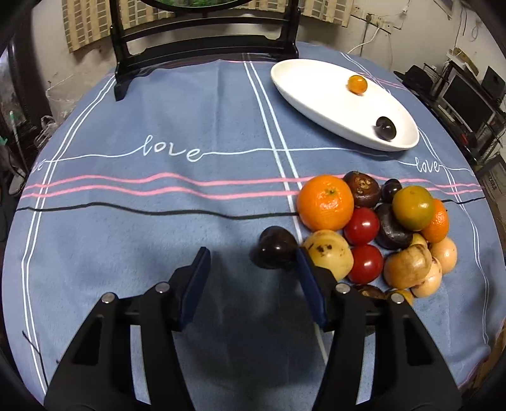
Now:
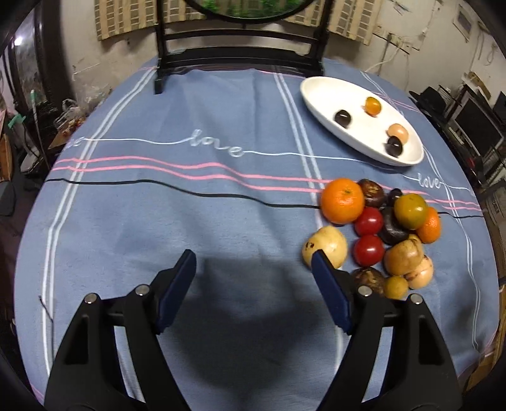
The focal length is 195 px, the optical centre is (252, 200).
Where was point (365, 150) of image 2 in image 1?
[351, 136]
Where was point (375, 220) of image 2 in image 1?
[370, 223]
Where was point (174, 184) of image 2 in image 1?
[124, 204]
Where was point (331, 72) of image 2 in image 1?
[307, 54]
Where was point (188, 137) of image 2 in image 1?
[141, 145]
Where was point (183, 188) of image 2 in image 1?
[133, 208]
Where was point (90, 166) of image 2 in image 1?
[51, 191]
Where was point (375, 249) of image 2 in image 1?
[372, 262]
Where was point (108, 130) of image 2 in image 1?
[68, 148]
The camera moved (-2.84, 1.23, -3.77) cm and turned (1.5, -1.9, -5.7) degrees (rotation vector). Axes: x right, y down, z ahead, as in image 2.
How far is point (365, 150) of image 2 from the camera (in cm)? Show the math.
Same point in image 1: (351, 136)
Lens distortion: too large to triangulate
Depth ≈ 22.1 cm
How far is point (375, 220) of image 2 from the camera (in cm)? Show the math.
Same point in image 1: (370, 223)
Lens distortion: too large to triangulate
Depth ≈ 16.8 cm
